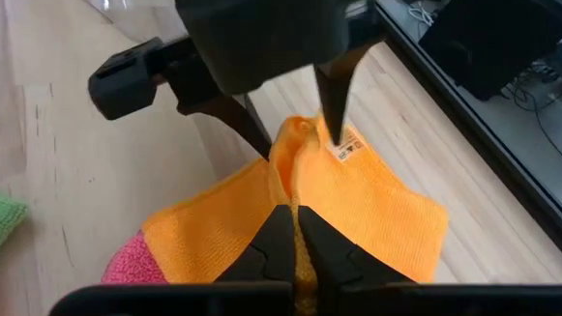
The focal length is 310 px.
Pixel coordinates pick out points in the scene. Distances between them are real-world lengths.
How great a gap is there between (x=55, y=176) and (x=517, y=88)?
2888 millimetres

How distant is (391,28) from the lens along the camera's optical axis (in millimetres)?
400

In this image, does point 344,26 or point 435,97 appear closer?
point 344,26

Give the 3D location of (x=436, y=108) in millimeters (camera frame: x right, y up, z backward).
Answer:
(175, 55, -360)

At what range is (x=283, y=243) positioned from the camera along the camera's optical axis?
0.08 m

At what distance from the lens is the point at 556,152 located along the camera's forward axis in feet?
6.62

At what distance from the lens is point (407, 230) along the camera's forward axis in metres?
0.23

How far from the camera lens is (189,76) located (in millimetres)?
156

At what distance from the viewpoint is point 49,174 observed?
187 millimetres

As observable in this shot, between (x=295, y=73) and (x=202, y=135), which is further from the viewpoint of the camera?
(x=295, y=73)

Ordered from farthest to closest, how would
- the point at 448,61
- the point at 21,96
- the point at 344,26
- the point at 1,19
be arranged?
the point at 448,61
the point at 1,19
the point at 21,96
the point at 344,26

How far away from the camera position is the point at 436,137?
33.2cm

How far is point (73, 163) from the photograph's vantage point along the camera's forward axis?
196mm

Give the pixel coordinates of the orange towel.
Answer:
[368, 211]

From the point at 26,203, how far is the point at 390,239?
0.23 meters

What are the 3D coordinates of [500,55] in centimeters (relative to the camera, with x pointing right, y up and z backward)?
(128.9, 60.2, -189.6)

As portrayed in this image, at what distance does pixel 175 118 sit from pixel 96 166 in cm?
6.7

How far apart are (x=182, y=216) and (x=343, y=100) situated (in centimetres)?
12.2
